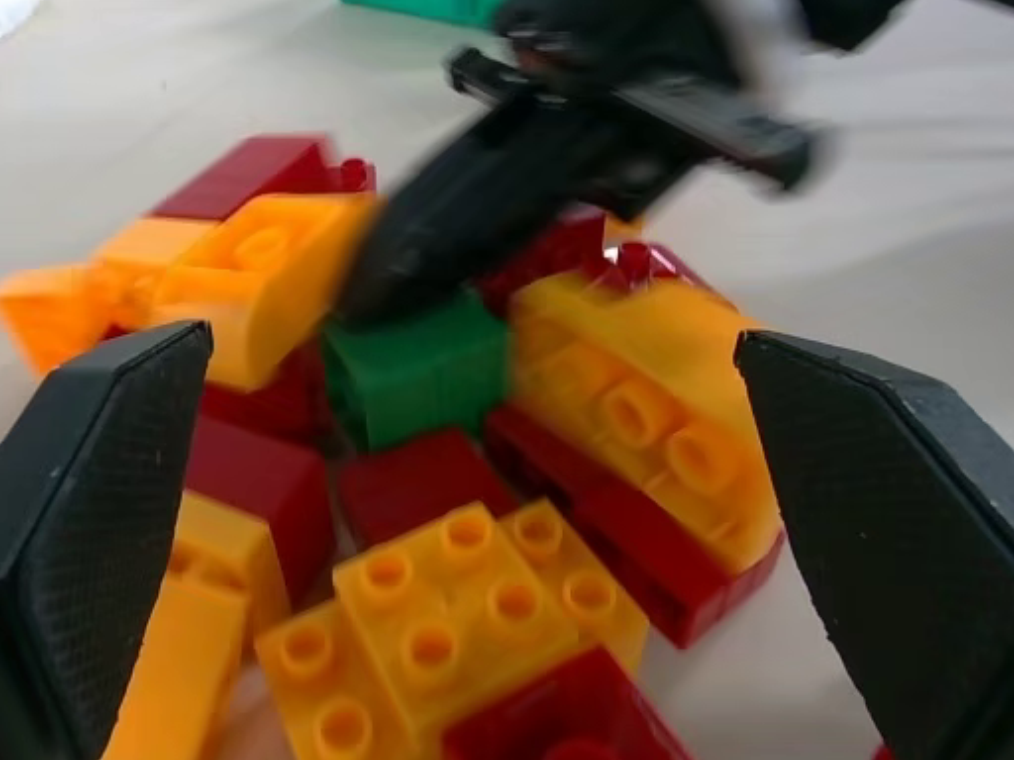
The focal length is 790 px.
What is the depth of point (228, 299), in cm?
16.3
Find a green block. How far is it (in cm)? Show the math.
Position in the image: (422, 373)
Endpoints: (325, 382), (509, 357)
Size in the image = sqrt((509 - 325)^2 + (382 - 357)^2) = 186 px
Physical size ≈ 4.2 cm
Distance = focal length * physical size / size in the image = 790 * 4.2 / 186 = 17.8 cm
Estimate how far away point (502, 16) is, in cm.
17.6
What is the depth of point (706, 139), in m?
0.156
